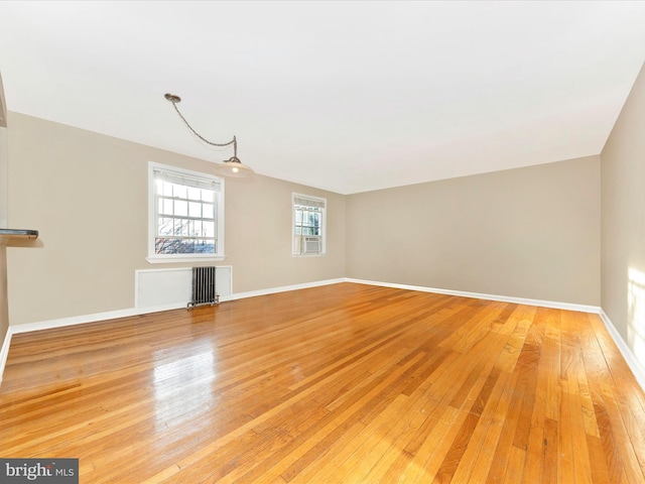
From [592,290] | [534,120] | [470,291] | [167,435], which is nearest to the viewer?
[167,435]

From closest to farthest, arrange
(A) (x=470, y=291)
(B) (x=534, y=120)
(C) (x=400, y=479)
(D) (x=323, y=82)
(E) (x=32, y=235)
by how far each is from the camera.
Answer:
(C) (x=400, y=479), (E) (x=32, y=235), (D) (x=323, y=82), (B) (x=534, y=120), (A) (x=470, y=291)

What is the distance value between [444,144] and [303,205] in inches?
148

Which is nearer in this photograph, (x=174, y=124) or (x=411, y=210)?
(x=174, y=124)

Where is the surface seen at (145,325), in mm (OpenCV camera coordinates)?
(-2435, 1145, 3574)

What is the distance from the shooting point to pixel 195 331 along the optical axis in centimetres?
336

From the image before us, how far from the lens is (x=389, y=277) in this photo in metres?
7.00

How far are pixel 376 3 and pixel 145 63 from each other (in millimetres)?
1947

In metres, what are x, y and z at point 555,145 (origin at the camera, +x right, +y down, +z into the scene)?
(3.58, -1.48, 3.99)

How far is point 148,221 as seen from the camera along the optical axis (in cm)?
419

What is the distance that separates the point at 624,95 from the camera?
102 inches

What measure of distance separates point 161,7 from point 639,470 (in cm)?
377

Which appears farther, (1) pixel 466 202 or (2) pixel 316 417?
(1) pixel 466 202

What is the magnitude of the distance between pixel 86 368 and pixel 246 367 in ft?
4.72

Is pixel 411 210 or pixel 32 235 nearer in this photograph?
pixel 32 235

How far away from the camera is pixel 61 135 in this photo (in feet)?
11.4

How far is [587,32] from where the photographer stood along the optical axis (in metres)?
1.85

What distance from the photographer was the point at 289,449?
4.64ft

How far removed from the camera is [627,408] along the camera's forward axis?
1792 mm

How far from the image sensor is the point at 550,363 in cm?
248

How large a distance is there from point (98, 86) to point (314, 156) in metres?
2.92

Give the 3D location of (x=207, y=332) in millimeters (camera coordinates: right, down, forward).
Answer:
(-1477, 1154, 3322)

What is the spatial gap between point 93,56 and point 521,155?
5.78 meters
